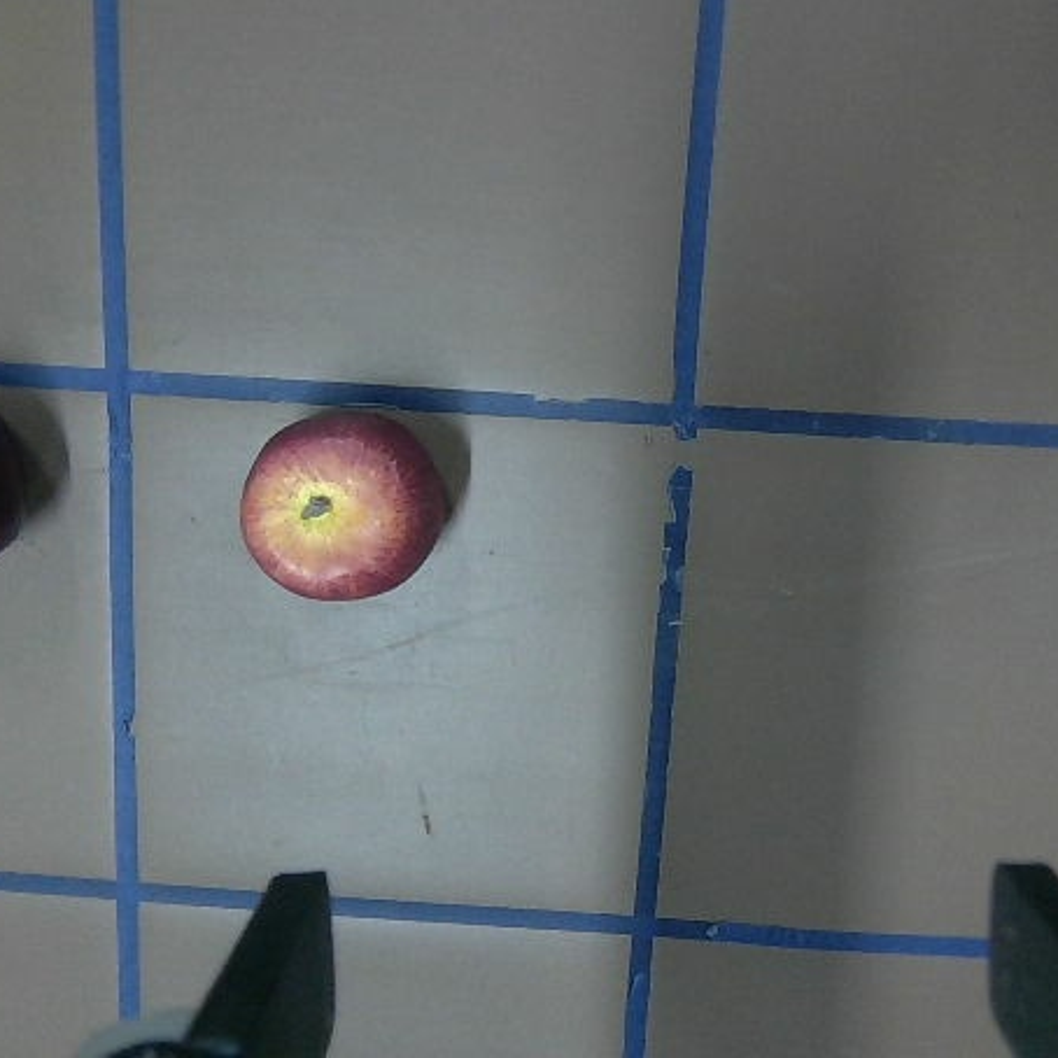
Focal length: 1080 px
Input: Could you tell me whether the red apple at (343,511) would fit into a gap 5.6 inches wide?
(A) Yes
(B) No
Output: (A)
